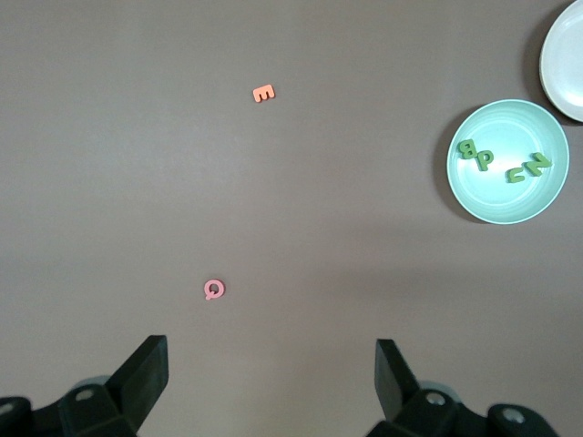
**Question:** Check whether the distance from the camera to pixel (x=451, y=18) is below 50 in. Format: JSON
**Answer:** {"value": true}

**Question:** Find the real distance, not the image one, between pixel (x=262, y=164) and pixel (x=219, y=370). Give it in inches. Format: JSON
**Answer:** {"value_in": 14.4}

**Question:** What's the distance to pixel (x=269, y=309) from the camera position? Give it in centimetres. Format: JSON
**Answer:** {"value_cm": 60.7}

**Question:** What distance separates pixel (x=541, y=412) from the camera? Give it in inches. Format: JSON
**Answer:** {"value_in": 24.9}

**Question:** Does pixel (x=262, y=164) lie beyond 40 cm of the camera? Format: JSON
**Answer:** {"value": true}

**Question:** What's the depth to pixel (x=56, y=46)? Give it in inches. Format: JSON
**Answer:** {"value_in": 21.9}

